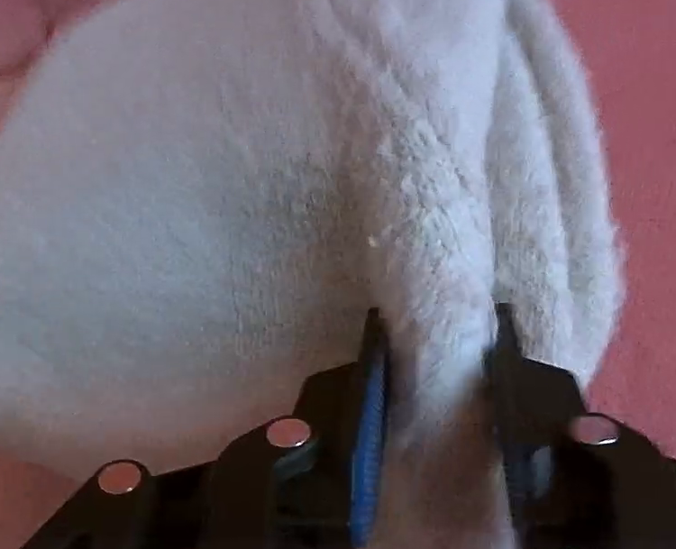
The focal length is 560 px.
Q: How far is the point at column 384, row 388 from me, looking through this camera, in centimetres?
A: 10.8 centimetres.
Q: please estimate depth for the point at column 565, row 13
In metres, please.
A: 0.214 metres.
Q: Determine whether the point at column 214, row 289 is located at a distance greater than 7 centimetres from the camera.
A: Yes.
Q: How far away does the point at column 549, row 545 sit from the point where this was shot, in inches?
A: 2.8 inches.
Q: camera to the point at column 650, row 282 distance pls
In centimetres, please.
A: 16.2 centimetres.
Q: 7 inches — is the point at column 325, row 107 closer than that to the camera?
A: Yes.
